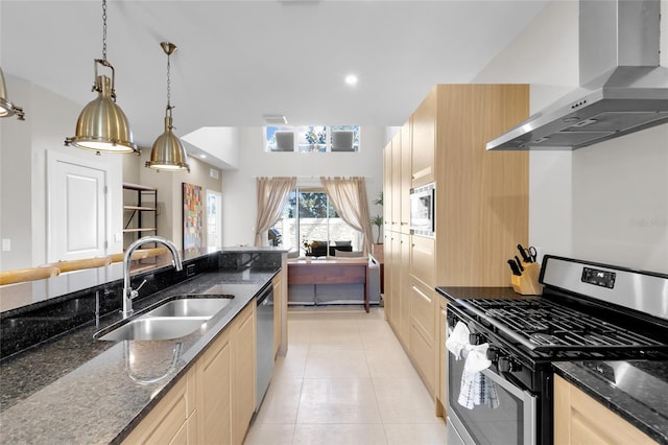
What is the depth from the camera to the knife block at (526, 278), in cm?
186.8
